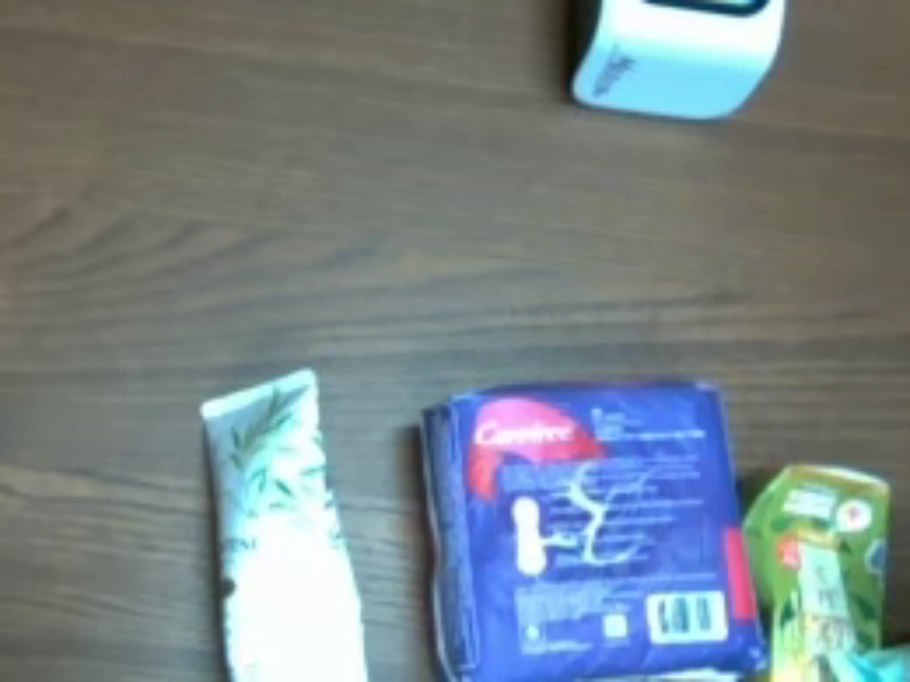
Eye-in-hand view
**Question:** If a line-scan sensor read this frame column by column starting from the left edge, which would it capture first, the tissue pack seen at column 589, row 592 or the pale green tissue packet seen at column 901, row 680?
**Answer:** the tissue pack

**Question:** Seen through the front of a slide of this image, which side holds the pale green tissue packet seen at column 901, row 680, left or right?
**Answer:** right

